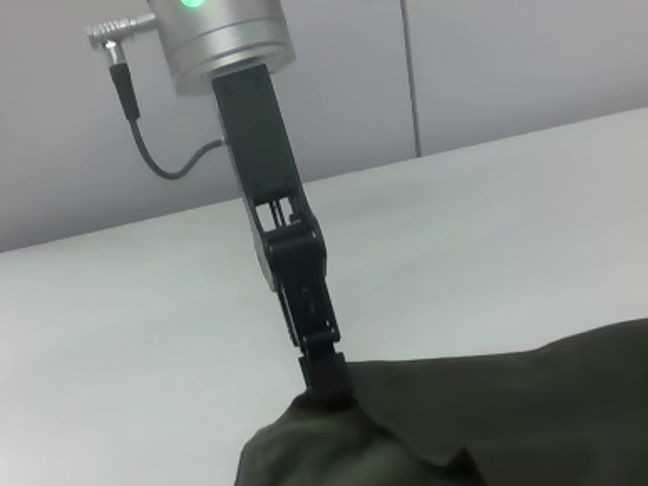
additional distance pixel x=82, y=178 beyond pixel x=570, y=206: 4 inches.
pixel x=498, y=399 or pixel x=479, y=36 in front: Pixel x=498, y=399.
depth difference (pixel x=41, y=96 farther than pixel x=489, y=257): 5 inches.
pixel x=154, y=470 camera depth: 18 inches.
